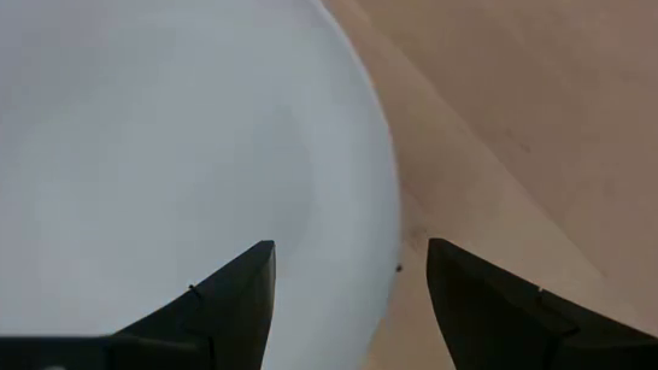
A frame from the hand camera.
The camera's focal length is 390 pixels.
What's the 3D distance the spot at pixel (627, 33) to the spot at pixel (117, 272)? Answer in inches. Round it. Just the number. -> 8
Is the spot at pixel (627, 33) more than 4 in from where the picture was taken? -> yes
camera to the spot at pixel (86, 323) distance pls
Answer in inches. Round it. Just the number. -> 6
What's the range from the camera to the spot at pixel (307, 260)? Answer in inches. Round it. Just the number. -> 6
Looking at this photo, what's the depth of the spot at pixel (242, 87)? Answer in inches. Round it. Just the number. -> 6
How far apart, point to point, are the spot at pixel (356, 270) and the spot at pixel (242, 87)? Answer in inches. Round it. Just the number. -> 3
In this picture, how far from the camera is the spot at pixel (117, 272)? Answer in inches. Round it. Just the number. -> 6
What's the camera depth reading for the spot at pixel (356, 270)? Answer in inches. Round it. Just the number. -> 6
